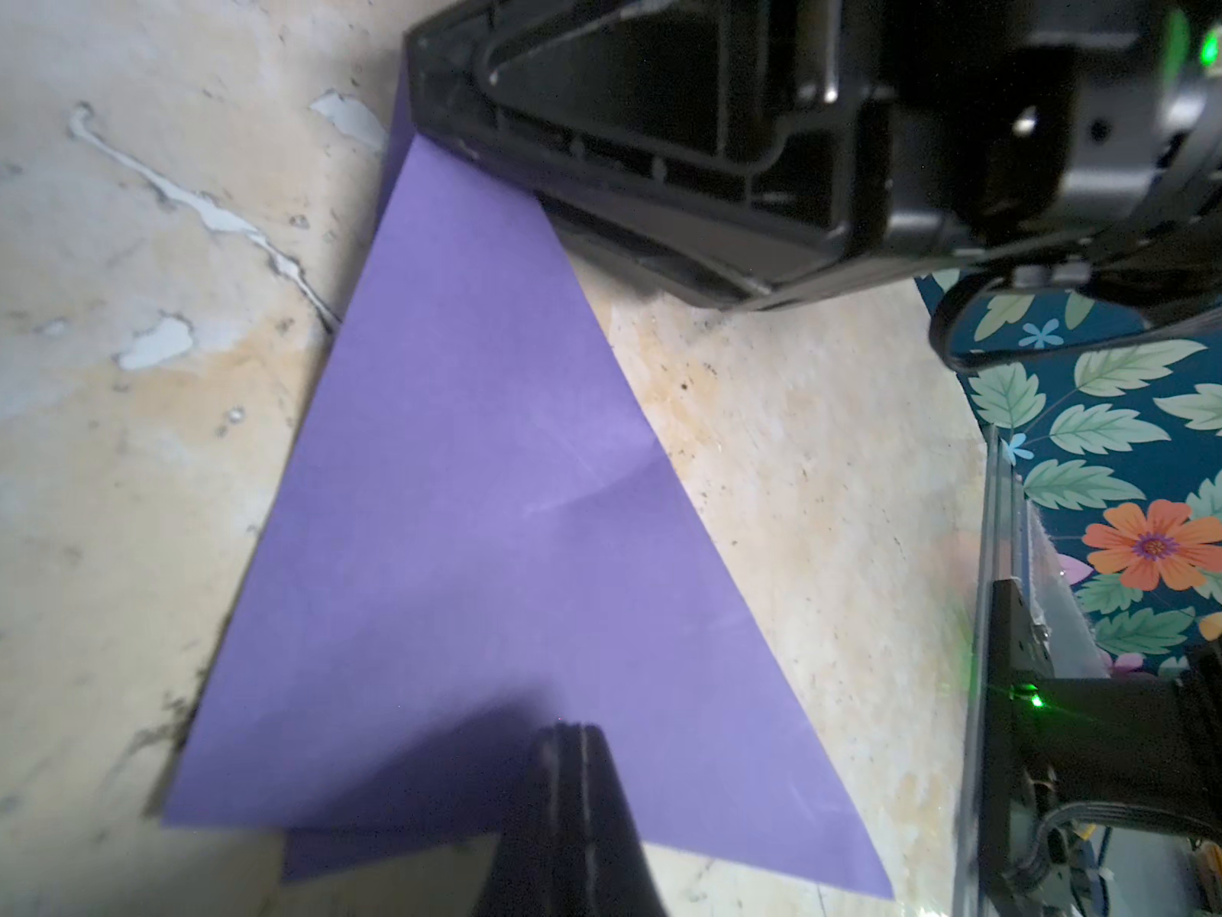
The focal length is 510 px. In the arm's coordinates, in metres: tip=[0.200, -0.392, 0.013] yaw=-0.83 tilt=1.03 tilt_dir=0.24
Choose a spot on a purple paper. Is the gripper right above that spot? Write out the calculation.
Purple paper: at (490, 584)
Going straight down, the gripper lands at: (554, 746)
Error right in the image: about -0.018 m
Error up in the image: about 0.027 m
Image right, in the arm's axes = (cos(yaw), sin(yaw)) = (cos(-0.83), sin(-0.83)) = (0.675, -0.738)
Image up, in the arm's axes = (-sin(yaw), cos(yaw)) = (0.738, 0.675)
Move = error right * image right + error up * image up = -0.018 * (0.675, -0.738) + 0.027 * (0.738, 0.675) = (0.008, 0.032) m
Target = tip + move = (0.200, -0.392) + (0.008, 0.032) = (0.208, -0.360) m
Length of the move = sqrt(0.008^2 + 0.032^2) = 0.033 m
Lined up (within 0.02 m)? 0.033 >= 0.02, so no
